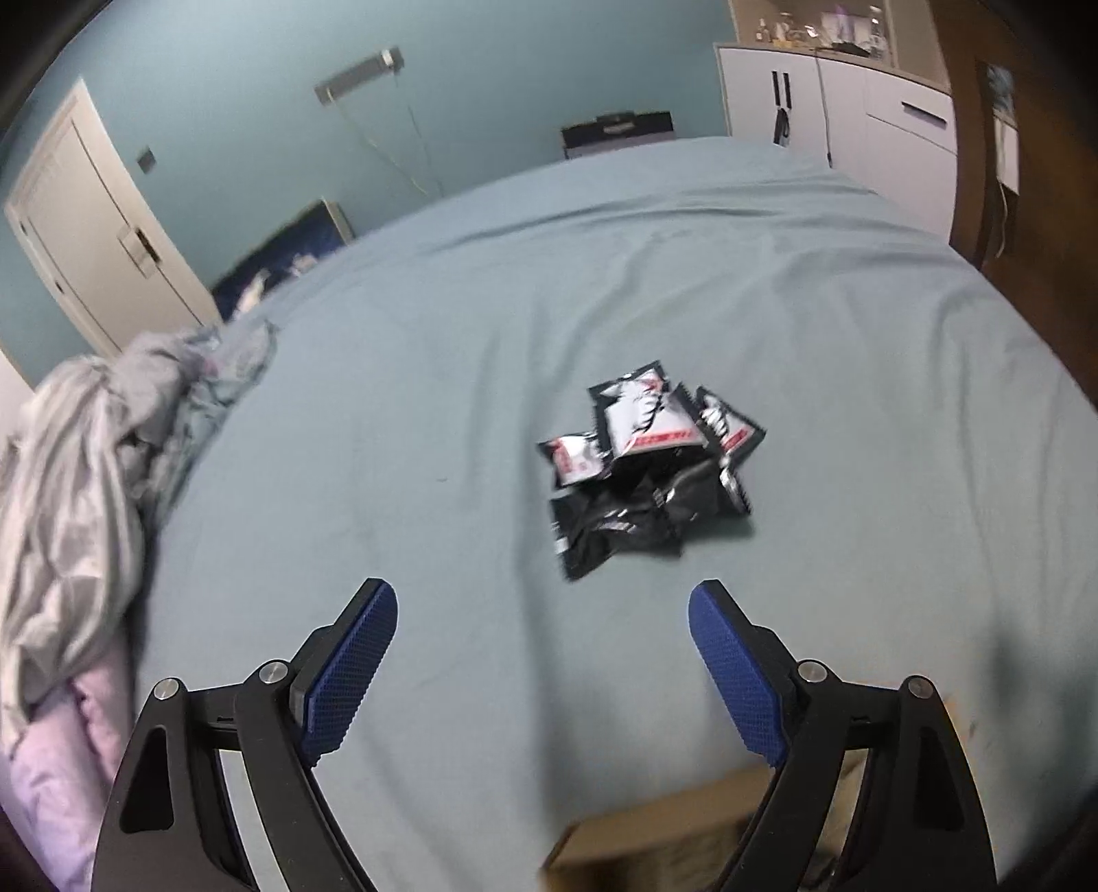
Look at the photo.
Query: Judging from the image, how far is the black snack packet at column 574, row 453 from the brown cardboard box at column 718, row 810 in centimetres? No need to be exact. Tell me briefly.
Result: Close to 22 cm.
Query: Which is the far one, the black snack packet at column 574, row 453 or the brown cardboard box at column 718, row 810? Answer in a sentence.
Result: The black snack packet is the farther one.
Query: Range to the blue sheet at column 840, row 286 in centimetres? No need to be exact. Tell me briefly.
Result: About 31 cm from the camera.
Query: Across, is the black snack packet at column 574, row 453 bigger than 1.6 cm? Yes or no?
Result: yes
